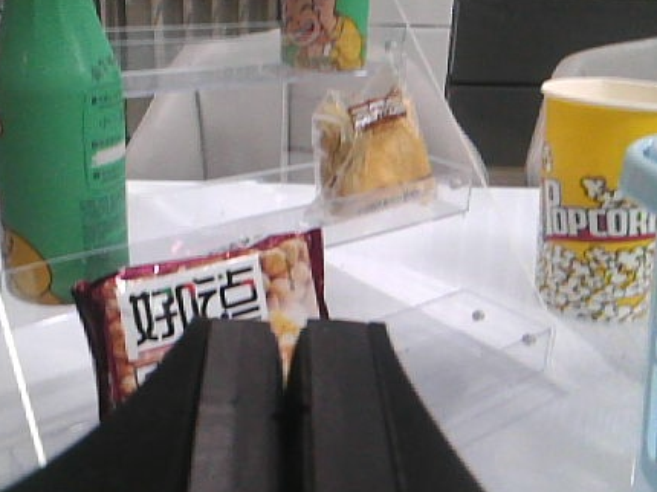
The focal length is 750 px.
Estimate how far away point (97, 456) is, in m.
0.077
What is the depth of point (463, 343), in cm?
56.0
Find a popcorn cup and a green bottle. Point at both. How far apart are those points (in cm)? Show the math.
Popcorn cup: pixel (595, 266), depth ≈ 58.0 cm
Green bottle: pixel (54, 95), depth ≈ 34.9 cm
Gap across the image ≈ 35.9 cm
Depth gap = 58.0 − 34.9 = 23.1 cm
Straight-line distance = √(gap across the image² + depth gap²) = √(35.9² + 23.1²) = 42.7 cm
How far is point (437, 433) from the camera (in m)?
0.087
